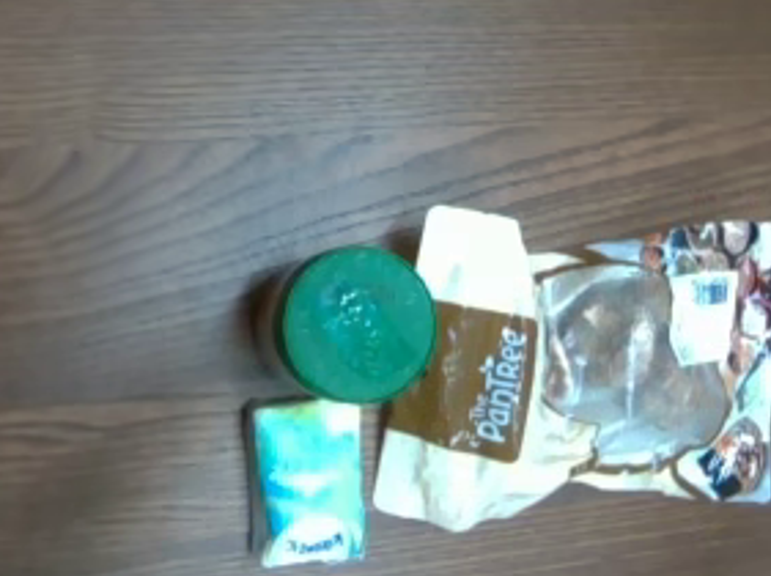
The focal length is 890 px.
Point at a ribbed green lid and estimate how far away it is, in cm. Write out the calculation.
Location: (358, 308)
Endpoints: (278, 325), (434, 325)
Size in the image = 434 - 278 = 156 px
Physical size ≈ 6.6 cm
Distance from the camera = focal length * physical size / size in the image = 890 * 6.6 / 156 = 37.7 cm
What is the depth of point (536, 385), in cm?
42.6
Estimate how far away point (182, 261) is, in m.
0.440
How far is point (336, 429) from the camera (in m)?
0.420
